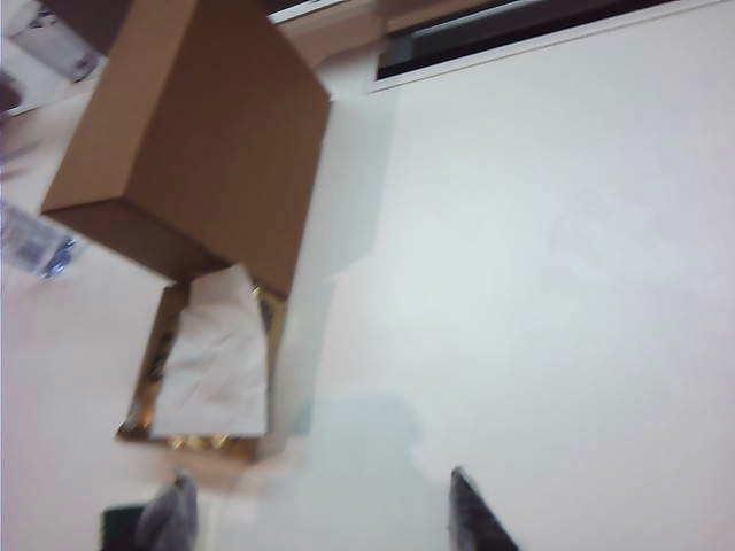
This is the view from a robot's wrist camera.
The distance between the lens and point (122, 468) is 46.4 centimeters.
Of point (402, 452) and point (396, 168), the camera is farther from point (396, 168).
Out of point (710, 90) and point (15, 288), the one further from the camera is point (15, 288).
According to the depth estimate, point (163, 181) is 35.0 centimeters from the camera.
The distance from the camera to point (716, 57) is 38.8 centimeters.
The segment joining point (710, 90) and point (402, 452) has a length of 34.1 centimeters.
